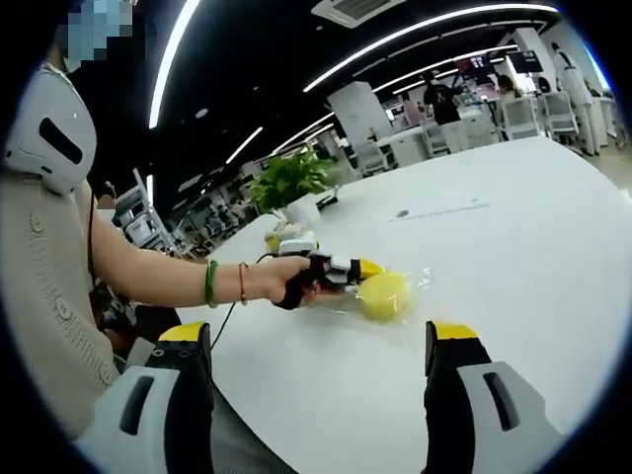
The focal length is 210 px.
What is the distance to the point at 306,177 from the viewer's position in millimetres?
827

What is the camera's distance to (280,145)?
18.375 feet

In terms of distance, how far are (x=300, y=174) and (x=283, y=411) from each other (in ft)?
2.543

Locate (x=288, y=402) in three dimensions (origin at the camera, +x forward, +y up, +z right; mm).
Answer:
(218, -236, -40)

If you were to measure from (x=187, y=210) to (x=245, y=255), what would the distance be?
5445mm

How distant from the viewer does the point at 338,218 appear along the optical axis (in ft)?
2.647

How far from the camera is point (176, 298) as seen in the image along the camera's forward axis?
26.1 cm

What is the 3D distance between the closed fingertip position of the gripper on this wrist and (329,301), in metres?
0.278

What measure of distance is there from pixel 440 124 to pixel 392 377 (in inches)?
115.88

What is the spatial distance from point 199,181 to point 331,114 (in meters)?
4.226

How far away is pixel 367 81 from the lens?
5000 mm

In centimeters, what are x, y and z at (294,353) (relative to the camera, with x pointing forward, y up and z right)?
(30.7, -20.0, -3.9)

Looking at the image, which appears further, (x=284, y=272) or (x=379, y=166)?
(x=379, y=166)

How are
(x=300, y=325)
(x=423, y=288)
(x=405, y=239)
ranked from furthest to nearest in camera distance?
(x=405, y=239) → (x=300, y=325) → (x=423, y=288)

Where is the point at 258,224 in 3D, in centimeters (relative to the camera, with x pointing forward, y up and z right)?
(168.9, 7.4, -49.6)

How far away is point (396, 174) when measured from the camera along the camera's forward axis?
0.987 metres

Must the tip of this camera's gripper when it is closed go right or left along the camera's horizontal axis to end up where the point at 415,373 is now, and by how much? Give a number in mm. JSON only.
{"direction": "right", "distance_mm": 102}

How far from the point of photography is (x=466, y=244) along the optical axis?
31.6 cm

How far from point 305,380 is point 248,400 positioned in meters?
0.108

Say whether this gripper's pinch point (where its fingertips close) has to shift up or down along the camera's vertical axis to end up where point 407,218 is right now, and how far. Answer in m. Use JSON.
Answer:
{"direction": "up", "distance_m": 0.095}

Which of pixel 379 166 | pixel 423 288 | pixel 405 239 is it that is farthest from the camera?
pixel 379 166

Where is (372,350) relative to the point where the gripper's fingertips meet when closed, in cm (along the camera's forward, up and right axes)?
(11.9, -10.4, 6.4)

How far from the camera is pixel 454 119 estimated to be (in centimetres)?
197.2

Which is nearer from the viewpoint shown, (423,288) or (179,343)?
(179,343)

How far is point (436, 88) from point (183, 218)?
649.6 cm

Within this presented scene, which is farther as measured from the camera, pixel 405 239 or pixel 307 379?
pixel 405 239

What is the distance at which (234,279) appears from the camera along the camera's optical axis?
0.958ft
